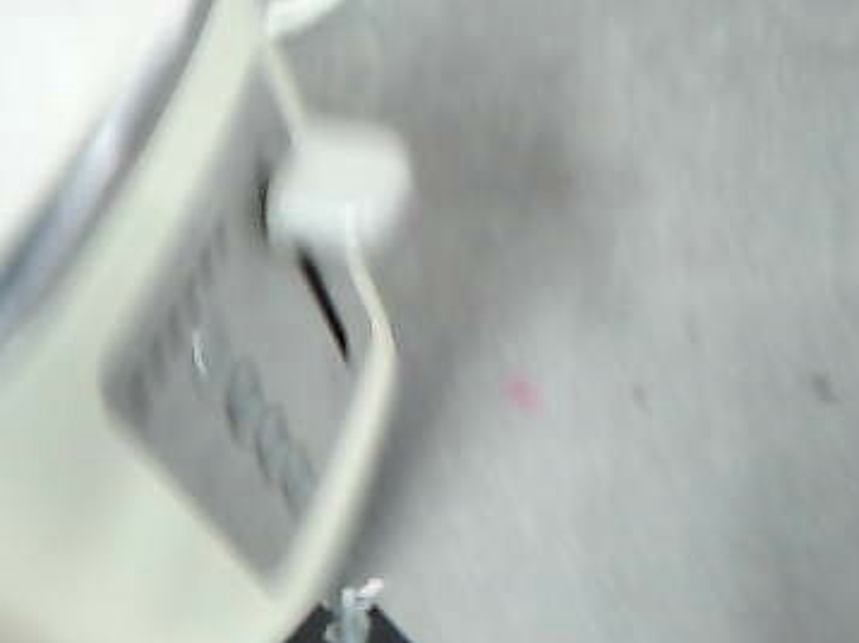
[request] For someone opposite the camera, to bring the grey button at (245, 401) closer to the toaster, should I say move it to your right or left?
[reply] right
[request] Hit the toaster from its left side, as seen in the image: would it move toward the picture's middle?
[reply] yes
